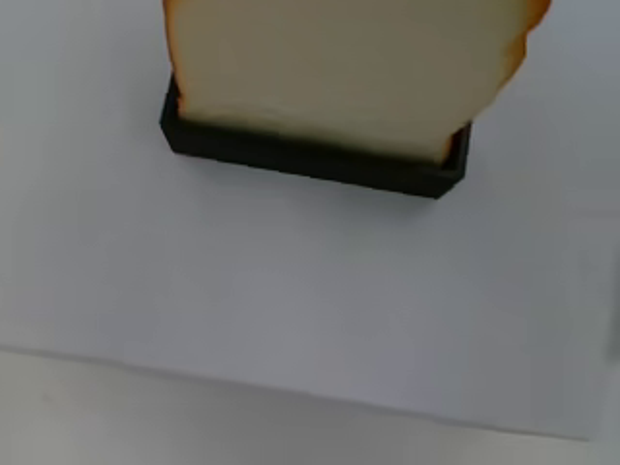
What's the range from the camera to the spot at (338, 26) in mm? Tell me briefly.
170 mm, roughly.
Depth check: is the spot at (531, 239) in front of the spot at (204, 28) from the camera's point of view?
nope
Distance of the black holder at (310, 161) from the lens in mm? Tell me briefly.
I'd say 238 mm.
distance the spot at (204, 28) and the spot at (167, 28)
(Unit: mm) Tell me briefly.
Roughly 11 mm.
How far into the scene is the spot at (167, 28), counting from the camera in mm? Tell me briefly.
I'd say 179 mm.
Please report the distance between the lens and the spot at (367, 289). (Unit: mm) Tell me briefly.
The depth is 248 mm.
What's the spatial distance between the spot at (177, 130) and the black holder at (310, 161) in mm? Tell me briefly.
That's roughly 54 mm.
